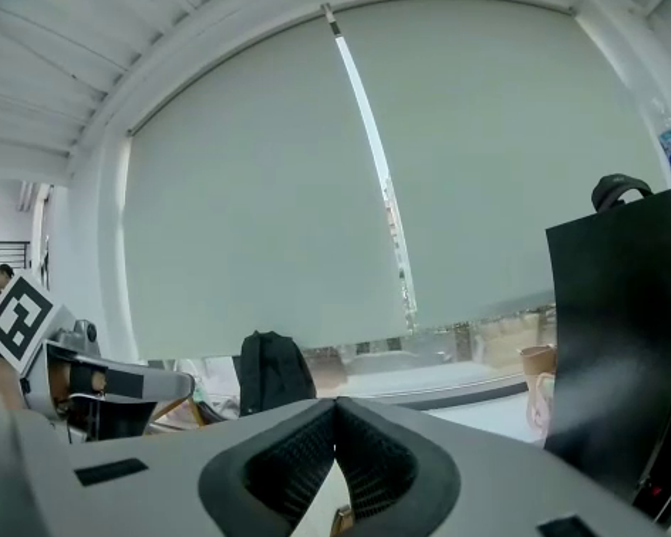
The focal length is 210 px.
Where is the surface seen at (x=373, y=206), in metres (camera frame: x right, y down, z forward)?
(0.144, -0.240, 0.808)

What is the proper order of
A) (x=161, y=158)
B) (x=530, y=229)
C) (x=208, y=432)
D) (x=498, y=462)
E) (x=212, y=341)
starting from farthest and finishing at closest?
(x=161, y=158)
(x=212, y=341)
(x=530, y=229)
(x=208, y=432)
(x=498, y=462)

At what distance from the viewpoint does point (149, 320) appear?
3.629 feet

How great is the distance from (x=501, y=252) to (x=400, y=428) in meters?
0.84

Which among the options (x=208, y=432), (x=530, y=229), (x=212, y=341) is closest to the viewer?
(x=208, y=432)

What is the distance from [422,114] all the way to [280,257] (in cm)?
84.2

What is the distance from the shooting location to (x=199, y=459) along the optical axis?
0.143ft

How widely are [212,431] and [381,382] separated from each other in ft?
3.78

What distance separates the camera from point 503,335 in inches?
35.85

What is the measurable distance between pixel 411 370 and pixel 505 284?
0.66 m

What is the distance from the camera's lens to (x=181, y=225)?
1.04 m

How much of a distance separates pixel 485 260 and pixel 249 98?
1.36m

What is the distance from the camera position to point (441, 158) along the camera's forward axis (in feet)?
2.39

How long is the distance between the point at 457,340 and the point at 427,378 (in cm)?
25.7

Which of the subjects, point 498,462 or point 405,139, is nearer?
point 498,462

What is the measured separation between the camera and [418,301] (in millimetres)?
736

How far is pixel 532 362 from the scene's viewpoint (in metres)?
0.55

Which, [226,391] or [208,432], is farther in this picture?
[226,391]

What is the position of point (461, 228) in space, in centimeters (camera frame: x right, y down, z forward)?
(45.3, -15.4, 70.6)

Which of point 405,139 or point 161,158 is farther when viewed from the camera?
point 161,158

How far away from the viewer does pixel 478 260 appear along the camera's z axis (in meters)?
0.69

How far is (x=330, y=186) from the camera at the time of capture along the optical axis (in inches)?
33.37

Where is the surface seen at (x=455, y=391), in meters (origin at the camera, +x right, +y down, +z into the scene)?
(0.535, 0.537, 0.777)
